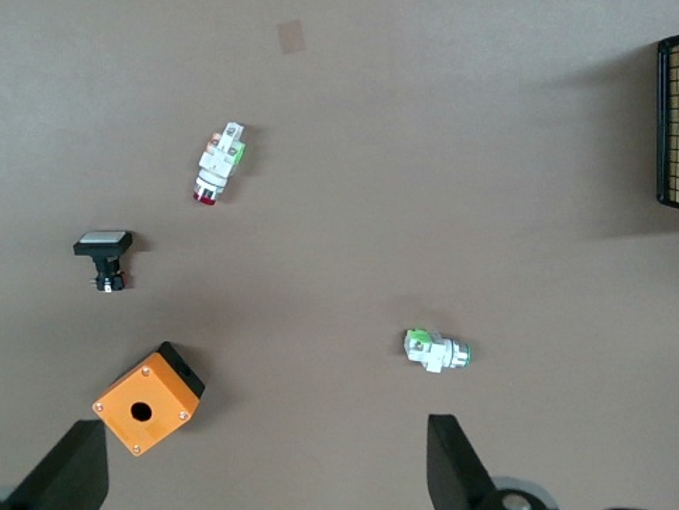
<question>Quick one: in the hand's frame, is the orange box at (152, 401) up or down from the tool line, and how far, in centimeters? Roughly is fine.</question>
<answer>Down by 15 centimeters</answer>
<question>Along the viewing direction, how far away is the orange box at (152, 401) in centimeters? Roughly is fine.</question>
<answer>54 centimeters</answer>
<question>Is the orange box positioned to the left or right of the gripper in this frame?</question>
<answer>Left</answer>
